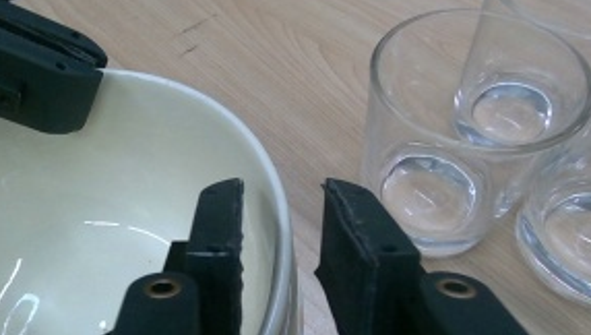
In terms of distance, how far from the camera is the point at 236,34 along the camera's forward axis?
12.59 inches

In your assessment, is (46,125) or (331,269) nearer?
(331,269)

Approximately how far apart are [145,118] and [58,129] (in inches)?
1.02

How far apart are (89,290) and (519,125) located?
0.195 meters

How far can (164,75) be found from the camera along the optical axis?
295 millimetres

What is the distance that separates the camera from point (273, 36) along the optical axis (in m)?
0.317

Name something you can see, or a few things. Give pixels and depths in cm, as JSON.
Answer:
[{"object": "top bowl", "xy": [17, 251], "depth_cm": 14.8}]

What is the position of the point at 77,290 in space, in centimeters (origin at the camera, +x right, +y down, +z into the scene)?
(-8.1, 4.6, 15.7)

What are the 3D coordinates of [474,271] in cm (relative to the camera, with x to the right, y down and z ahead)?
(8.0, 4.7, 21.1)

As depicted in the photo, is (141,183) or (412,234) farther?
(412,234)

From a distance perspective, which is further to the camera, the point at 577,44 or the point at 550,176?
the point at 550,176

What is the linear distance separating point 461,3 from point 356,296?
0.307 m

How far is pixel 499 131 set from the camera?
0.221 metres

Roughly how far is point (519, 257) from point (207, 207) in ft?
0.591

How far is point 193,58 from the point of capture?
0.999ft

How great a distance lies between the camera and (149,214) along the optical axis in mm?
155

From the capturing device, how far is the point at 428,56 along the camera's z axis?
20.0cm

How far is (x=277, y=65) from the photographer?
0.980 feet
